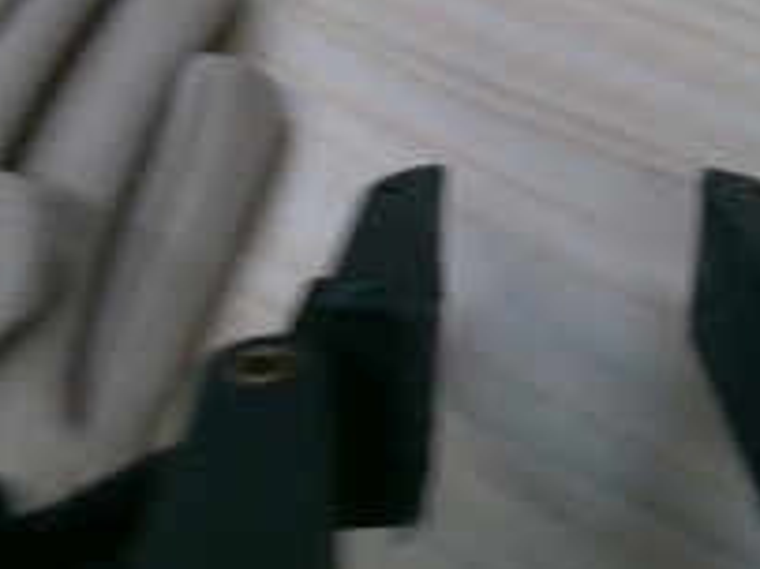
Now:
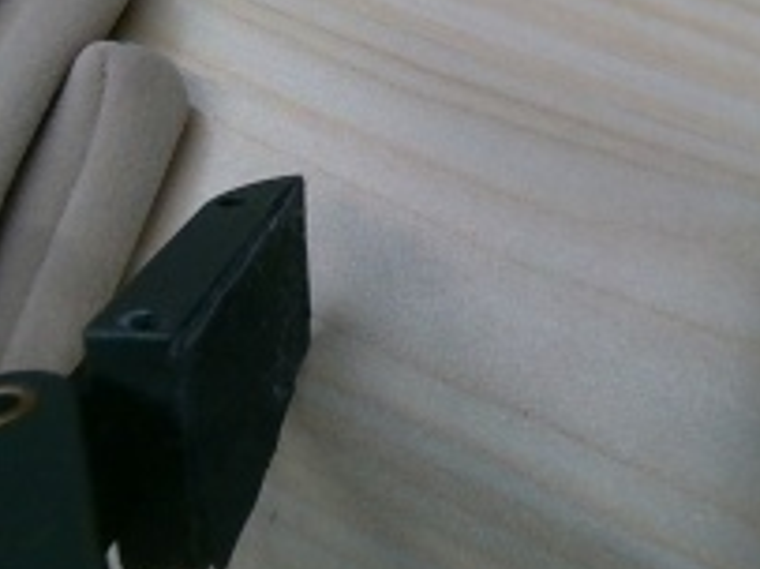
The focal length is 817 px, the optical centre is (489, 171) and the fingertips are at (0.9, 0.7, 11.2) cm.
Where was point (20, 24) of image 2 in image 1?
[132, 36]
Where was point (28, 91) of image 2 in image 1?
[140, 99]
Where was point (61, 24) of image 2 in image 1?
[168, 37]
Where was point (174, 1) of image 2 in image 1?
[267, 15]
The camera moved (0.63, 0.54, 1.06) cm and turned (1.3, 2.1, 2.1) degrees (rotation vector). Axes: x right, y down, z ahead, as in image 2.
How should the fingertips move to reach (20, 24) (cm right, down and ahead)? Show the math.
In image 1: (132, 36)
Lens distortion: small
With the camera's turn undone = (132, 36) rotated by (-1.3, -2.1, -2.1) degrees = (93, 67)
Parallax in x = 93 − 20 = 73 px
Pixels from centre = 93 − 489 = -396 px
Depth = (focal length × move right − pixels from centre × move ahead) ÷ parallax = (817 × 0.63 − (-396) × 1.06) ÷ 73 = (514.71 − (-419.76)) ÷ 73 = 934.47 ÷ 73 = 12.8 cm
Right of the camera = (x − centre x) × depth ÷ focal length = (20 − 489) × 12.8 ÷ 817 = -7.3 cm
Down from the camera = (y − centre y) × depth ÷ focal length = (24 − 171) × 12.8 ÷ 817 = -2.3 cm
Offset = (right, down, depth) − fingertips = (-7.3, -2.3, 12.8) − (0.9, 0.7, 11.2) = (-8.2, -3.0, 1.6) cm
If I closed now, would that point be between the fingertips? no
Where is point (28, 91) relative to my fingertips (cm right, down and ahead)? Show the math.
In image 1: (140, 99)
Lens distortion: small
With the camera's turn undone = (140, 99) rotated by (-1.3, -2.1, -2.1) degrees = (102, 130)
Parallax in x = 102 − 28 = 74 px
Pixels from centre = 102 − 489 = -387 px
Depth = (focal length × move right − pixels from centre × move ahead) ÷ parallax = (817 × 0.63 − (-387) × 1.06) ÷ 74 = (514.71 − (-410.22)) ÷ 74 = 924.93 ÷ 74 = 12.5 cm
Right of the camera = (x − centre x) × depth ÷ focal length = (28 − 489) × 12.5 ÷ 817 = -7.1 cm
Down from the camera = (y − centre y) × depth ÷ focal length = (91 − 171) × 12.5 ÷ 817 = -1.2 cm
Offset = (right, down, depth) − fingertips = (-7.1, -1.2, 12.5) − (0.9, 0.7, 11.2) = (-8.0, -1.9, 1.3) cm
If I closed now, would that point be between the fingertips? no
